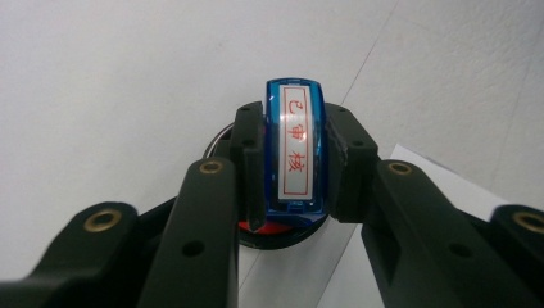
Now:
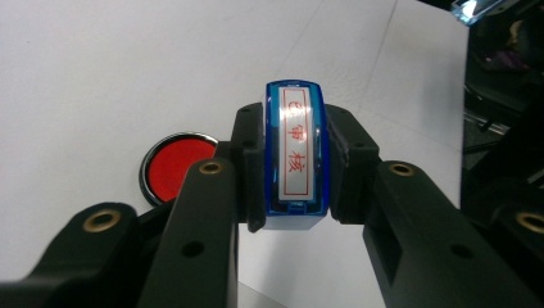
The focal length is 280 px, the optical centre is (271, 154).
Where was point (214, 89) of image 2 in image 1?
[298, 42]
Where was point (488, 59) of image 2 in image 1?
out of view
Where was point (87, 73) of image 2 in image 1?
[127, 23]
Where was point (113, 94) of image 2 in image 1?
[160, 53]
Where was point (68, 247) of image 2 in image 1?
on the gripper
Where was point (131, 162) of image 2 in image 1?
[187, 155]
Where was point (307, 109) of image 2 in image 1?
moved
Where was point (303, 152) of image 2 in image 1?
moved
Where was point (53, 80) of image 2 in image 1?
[86, 34]
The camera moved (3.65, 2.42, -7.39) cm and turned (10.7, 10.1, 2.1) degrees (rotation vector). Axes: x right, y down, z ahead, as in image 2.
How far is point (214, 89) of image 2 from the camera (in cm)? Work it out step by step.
Match in image 1: (298, 42)
Lens distortion: small
With the camera's turn undone = (298, 42) rotated by (-10.7, -10.1, -2.1) degrees = (245, 99)
Shift in x = 245 − 214 = 31 px
Pixels from centre = 245 − 271 = -26 px
Depth = (focal length × move right − pixels from centre × move ahead) ÷ shift = (280 × 3.65 − (-26) × (-7.39)) ÷ 31 = (1022 − 192.14) ÷ 31 = 829.86 ÷ 31 = 26.8 cm
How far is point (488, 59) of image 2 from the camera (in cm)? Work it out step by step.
Match in image 1: out of view, so can't triangulate
Estimated depth ≈ 74.0 cm
